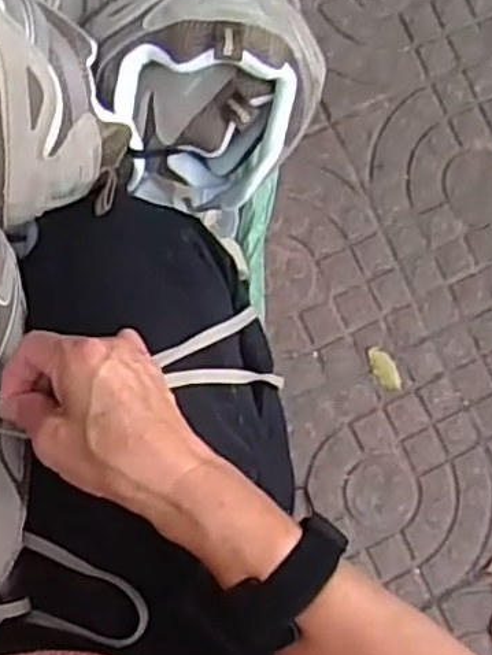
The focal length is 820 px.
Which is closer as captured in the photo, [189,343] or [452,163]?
[189,343]

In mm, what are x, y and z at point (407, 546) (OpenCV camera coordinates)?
(167, 227, 857)

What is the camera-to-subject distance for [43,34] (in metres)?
0.44

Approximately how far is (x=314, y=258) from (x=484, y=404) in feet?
0.79

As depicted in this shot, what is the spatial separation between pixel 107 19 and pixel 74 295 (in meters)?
0.17

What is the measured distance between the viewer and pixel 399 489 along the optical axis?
33.97 inches

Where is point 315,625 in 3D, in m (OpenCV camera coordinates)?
(0.031, 0.132, 0.359)

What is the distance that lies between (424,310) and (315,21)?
322mm

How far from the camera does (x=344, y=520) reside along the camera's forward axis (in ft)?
2.77

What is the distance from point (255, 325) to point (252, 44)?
18.1cm

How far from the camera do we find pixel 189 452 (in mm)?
385

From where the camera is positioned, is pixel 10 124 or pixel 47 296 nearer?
pixel 10 124

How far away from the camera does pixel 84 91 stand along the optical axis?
453 millimetres

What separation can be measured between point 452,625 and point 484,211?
17.18 inches

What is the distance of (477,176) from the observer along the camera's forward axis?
919 millimetres

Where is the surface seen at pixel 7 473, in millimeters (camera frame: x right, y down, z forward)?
(-138, 84, 463)

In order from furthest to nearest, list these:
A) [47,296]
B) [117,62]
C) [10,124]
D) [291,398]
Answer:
[291,398]
[47,296]
[117,62]
[10,124]

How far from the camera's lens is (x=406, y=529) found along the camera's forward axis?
0.86 meters

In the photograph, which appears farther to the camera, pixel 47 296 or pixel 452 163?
pixel 452 163

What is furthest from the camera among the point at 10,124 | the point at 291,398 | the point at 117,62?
the point at 291,398

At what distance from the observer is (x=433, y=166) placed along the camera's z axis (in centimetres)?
90.9

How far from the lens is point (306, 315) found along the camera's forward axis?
2.830ft

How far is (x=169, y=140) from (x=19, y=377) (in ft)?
0.61
